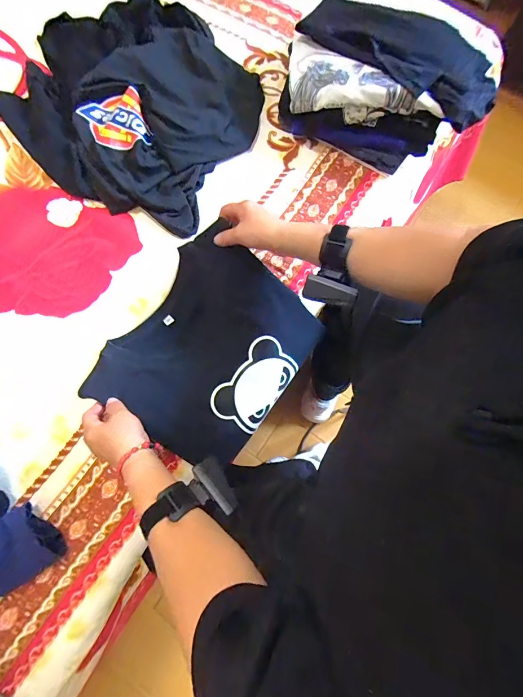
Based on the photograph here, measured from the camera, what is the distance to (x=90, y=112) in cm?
63.4

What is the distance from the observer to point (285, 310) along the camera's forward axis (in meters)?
0.542

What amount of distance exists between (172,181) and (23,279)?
0.317m

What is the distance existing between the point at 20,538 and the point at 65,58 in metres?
0.911

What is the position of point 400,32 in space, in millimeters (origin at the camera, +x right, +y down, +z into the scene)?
(230, -522, 527)

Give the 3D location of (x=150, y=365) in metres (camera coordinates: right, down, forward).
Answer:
(-0.169, 0.026, 0.525)

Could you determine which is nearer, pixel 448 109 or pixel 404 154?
pixel 448 109

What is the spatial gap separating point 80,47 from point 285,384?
84.3 cm

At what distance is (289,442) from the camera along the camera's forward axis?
986mm

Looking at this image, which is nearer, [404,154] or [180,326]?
[180,326]

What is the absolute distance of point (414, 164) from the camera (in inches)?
25.01

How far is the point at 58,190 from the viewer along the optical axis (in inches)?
25.14

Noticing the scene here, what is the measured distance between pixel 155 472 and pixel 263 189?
0.564m

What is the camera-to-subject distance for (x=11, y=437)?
1.777 feet

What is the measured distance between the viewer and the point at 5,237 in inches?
24.80

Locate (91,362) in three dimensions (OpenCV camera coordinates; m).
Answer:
(-0.282, 0.022, 0.573)

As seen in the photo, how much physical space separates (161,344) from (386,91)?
0.546m

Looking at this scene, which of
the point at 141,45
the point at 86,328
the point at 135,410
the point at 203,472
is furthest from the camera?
the point at 141,45

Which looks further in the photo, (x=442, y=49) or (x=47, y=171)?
(x=47, y=171)

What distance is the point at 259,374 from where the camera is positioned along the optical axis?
0.550 meters

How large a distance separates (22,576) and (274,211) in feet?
2.230

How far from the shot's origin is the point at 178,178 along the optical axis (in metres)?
0.598

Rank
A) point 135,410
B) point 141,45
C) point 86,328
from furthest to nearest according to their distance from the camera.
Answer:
point 141,45 > point 86,328 > point 135,410
